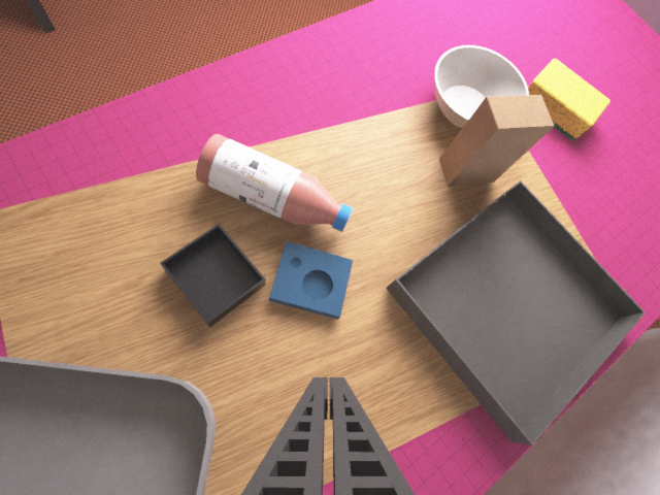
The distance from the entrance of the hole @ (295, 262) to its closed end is 0.4 cm.
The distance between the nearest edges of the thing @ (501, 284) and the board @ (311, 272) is 4.6 cm.
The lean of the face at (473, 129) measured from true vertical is 0°.
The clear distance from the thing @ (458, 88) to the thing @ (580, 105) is 2.8 cm.
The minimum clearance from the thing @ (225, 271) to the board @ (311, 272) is 0.9 cm.
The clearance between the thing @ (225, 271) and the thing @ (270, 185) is 3.6 cm.
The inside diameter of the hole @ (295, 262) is 1.2 cm.
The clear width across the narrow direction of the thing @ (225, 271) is 6.8 cm.
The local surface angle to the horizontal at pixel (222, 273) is 0°.
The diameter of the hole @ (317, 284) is 3.4 cm.
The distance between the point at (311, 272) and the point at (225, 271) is 9.6 cm.
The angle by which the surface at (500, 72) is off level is 64°.
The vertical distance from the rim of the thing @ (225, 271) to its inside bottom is 2.2 cm.
